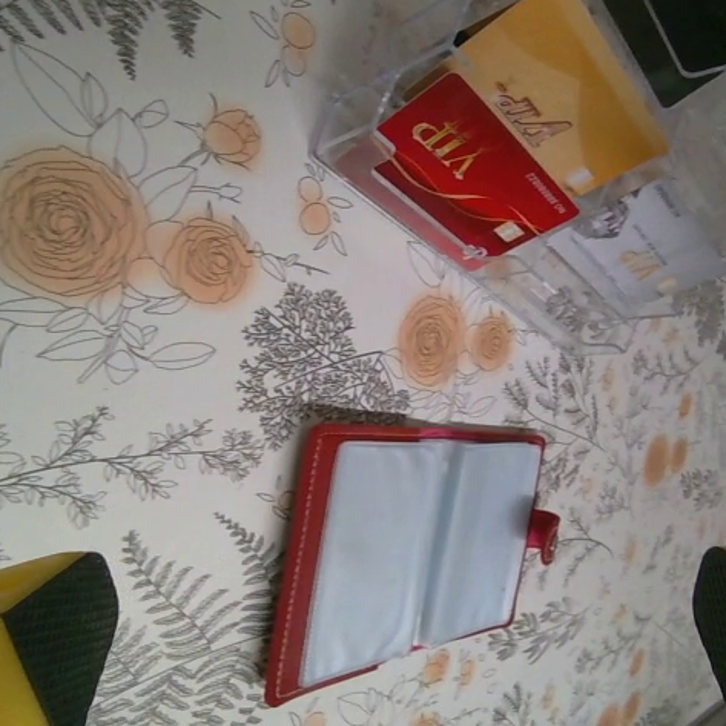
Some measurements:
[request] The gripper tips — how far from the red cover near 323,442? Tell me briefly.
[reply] 0.124 metres in a straight line.
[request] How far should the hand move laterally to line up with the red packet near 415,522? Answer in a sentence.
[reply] It comes to 0.007 metres to the right.
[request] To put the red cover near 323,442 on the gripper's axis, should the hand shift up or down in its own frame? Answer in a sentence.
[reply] Shift down.
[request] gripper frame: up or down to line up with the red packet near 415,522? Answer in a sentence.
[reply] It's down in the gripper's frame.
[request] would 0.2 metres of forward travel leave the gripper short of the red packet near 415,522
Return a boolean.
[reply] false
